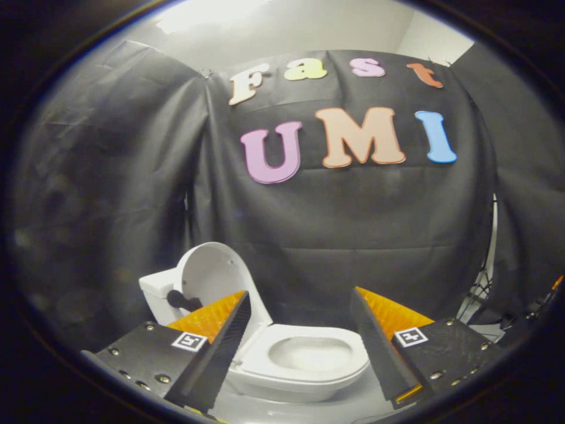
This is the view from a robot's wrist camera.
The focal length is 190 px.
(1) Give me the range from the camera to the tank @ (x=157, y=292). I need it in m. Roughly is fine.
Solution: Estimated at 0.35 metres.
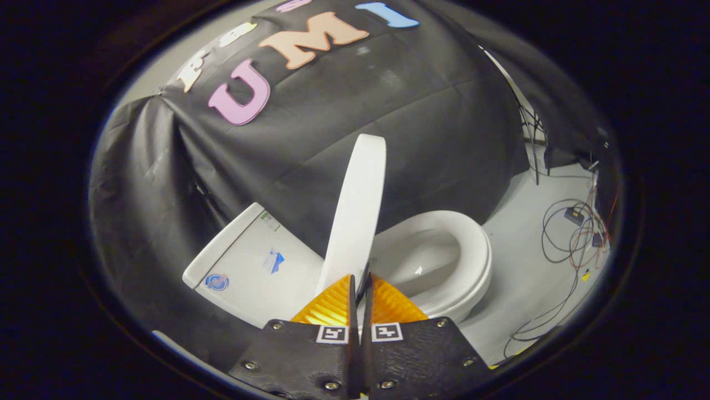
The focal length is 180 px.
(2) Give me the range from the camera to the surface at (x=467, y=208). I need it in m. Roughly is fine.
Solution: Estimated at 0.70 metres.
